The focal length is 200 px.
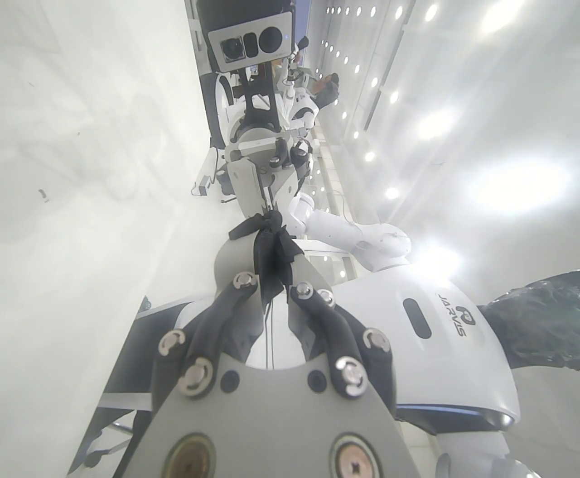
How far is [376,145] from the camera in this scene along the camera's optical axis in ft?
17.268

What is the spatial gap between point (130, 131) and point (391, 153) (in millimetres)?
5724

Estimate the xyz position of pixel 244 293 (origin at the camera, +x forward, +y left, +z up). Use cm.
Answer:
(8.9, 1.5, -2.5)

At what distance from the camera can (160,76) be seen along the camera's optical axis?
0.364m

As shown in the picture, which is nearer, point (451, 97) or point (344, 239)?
point (344, 239)

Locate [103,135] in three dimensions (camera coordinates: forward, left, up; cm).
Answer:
(24.7, 21.4, 12.5)

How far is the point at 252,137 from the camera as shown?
21.3 cm

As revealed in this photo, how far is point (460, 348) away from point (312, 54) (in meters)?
7.767

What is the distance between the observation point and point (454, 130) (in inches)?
141.53

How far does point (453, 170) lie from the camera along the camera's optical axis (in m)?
3.653

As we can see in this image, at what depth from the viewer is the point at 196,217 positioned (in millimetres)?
2328

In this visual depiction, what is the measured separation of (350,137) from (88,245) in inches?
276.36

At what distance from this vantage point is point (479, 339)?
13.07 inches

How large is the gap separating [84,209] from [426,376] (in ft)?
1.706

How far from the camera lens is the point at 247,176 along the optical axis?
0.149 metres

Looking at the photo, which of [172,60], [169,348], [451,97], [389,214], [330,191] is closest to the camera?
[169,348]

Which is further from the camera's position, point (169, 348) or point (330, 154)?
point (330, 154)
